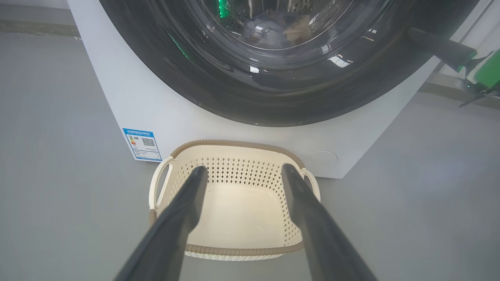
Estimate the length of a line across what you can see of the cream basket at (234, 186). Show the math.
Physical span ≈ 22.5 cm
Opposite edges: (229, 260), (238, 142)
Apparent span = sqrt((238 - 229)^2 + (260 - 142)^2) = 118 px
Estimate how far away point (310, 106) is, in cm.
31.3
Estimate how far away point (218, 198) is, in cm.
47.1
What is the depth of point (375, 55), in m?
0.263
